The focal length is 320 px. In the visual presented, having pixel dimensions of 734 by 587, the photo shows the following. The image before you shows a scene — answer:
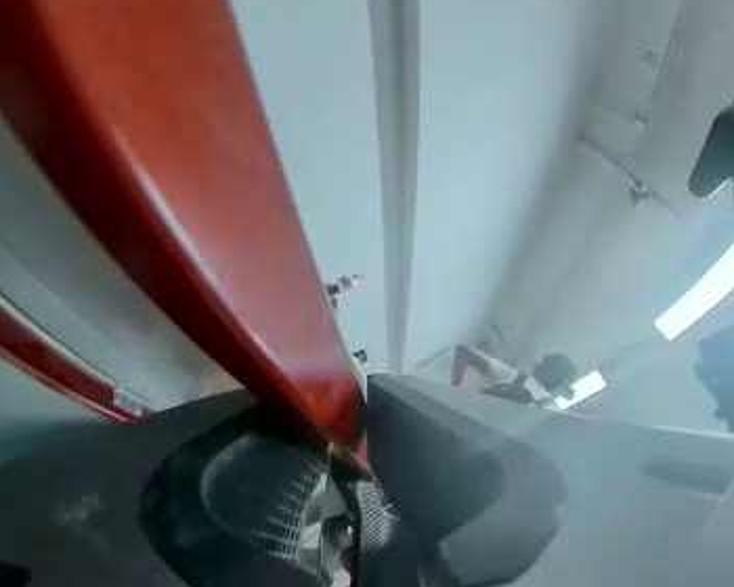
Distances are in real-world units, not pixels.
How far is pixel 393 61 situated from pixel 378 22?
0.203 metres

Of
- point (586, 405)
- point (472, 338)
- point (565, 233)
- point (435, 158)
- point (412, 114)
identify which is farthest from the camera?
point (472, 338)

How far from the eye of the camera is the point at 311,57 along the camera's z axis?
1030 mm

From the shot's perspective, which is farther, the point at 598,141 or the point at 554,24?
the point at 598,141

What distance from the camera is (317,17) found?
908 mm

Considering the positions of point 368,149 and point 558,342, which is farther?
point 558,342

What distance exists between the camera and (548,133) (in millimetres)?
1869

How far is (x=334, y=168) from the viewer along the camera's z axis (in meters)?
1.532

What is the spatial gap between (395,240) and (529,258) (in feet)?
6.260

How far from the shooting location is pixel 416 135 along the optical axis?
1.441 metres

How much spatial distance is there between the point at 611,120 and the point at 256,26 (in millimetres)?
2323

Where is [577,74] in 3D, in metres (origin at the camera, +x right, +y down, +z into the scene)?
(1.416, -1.330, 1.553)

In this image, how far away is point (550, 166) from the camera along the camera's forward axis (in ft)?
7.185

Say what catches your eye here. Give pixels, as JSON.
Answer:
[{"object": "lid", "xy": [116, 1]}]

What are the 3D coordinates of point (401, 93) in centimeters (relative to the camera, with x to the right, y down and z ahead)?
(18.6, -95.6, 133.3)

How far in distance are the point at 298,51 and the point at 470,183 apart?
1343 mm

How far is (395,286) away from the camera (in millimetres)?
2739

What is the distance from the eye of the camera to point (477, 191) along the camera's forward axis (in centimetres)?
201.1
